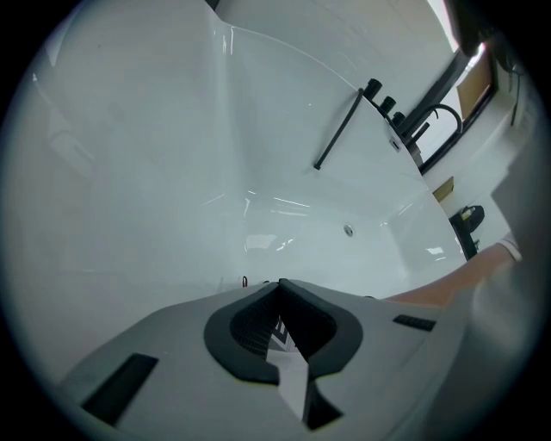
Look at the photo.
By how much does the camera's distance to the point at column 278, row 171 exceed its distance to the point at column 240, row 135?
The point at column 278, row 171 is more remote from the camera than the point at column 240, row 135 by 109 millimeters.
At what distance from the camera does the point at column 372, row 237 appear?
The camera sees the point at column 372, row 237 at a depth of 631 millimeters.
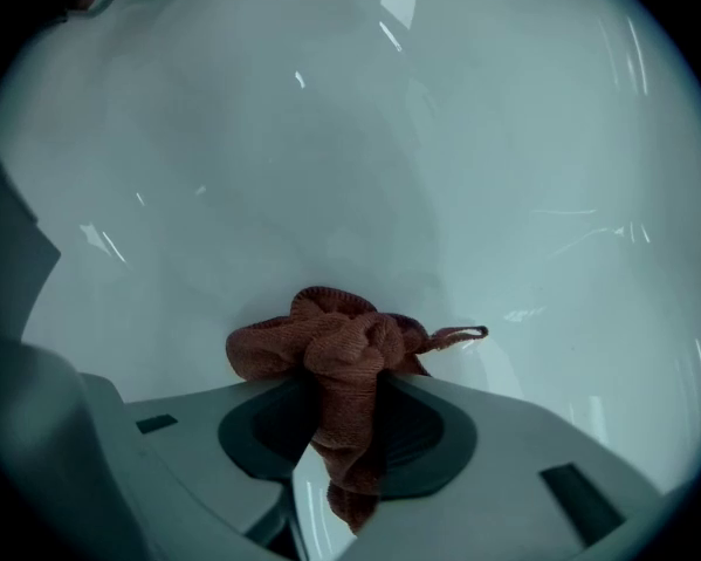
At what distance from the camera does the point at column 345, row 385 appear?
The camera sees the point at column 345, row 385 at a depth of 80 millimeters.
